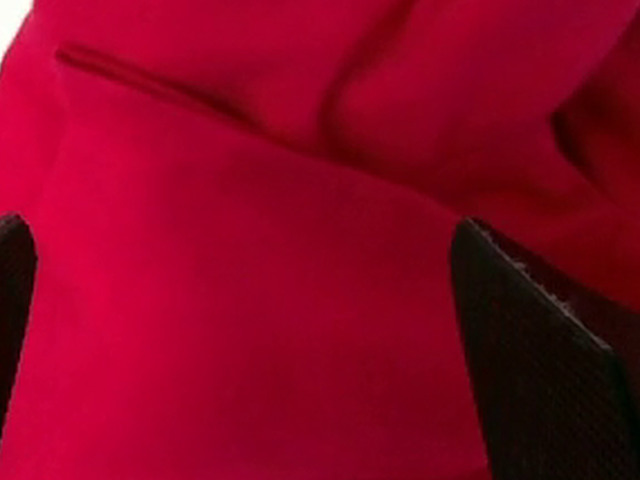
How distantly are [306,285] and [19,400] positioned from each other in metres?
0.08

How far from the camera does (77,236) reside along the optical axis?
184 millimetres

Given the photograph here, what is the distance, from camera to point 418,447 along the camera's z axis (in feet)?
0.55

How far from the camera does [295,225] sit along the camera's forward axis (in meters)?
0.17

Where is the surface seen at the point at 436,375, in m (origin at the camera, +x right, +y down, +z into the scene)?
(0.021, 0.024, 0.166)

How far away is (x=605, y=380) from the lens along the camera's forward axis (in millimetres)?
92

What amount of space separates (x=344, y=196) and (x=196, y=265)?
3.4 cm

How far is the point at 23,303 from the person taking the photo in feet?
0.47

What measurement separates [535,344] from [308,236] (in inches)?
2.40

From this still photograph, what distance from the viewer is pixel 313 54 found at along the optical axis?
0.15m

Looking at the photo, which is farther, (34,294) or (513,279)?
(34,294)

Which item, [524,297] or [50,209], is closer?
[524,297]

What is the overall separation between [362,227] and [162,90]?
45mm

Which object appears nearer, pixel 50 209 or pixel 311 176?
pixel 311 176

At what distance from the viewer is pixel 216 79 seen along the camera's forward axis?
0.16m

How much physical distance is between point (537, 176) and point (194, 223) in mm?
67

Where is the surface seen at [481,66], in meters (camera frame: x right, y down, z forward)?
(0.028, -0.031, 0.154)

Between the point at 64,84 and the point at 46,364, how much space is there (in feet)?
0.22

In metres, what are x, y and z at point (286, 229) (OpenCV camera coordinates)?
(-0.007, -0.002, 0.166)

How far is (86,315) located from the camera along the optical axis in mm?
189

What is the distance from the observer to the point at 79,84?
6.28 inches

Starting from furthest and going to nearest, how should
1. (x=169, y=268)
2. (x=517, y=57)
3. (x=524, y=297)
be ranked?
(x=169, y=268) > (x=517, y=57) > (x=524, y=297)

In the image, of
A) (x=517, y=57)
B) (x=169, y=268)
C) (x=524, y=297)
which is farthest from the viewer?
(x=169, y=268)
